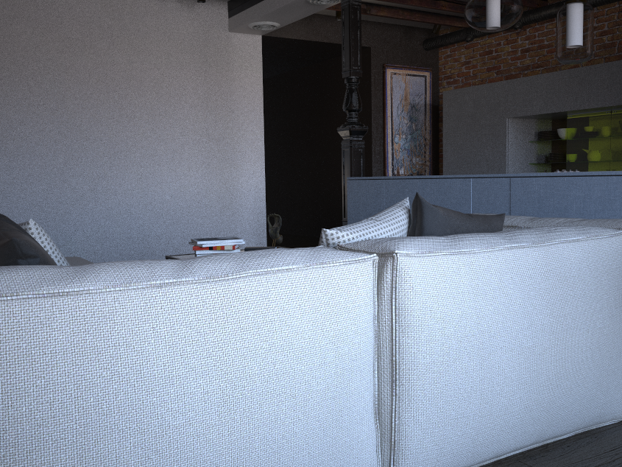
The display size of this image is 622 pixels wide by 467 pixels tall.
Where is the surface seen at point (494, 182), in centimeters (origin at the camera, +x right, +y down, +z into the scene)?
(112, -31, 401)

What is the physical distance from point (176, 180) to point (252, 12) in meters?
1.86

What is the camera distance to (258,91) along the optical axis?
23.6 feet

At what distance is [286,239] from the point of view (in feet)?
29.9

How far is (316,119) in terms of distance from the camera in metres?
9.10

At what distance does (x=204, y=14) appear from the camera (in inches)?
268

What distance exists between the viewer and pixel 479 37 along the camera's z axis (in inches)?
303

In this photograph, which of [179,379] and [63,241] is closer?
[179,379]

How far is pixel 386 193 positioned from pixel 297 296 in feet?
11.4

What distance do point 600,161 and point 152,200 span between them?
4.42m

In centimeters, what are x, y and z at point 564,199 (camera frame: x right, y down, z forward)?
(139, -19, 359)

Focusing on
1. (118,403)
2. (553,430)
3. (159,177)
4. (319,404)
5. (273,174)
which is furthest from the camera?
(273,174)

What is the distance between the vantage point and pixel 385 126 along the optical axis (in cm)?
811

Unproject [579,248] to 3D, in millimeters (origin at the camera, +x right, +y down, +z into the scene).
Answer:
(841, 47, 2059)

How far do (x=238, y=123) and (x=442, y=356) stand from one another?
569cm

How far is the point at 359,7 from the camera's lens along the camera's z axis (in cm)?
550

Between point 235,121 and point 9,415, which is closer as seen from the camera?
point 9,415

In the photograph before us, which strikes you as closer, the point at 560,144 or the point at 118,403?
the point at 118,403

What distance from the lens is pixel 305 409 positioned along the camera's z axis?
1.49 metres

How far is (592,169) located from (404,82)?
2722 millimetres

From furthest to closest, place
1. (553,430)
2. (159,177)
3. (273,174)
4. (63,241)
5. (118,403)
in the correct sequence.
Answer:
(273,174), (159,177), (63,241), (553,430), (118,403)

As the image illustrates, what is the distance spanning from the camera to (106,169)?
636 cm

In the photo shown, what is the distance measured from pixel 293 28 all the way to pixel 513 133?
8.84ft
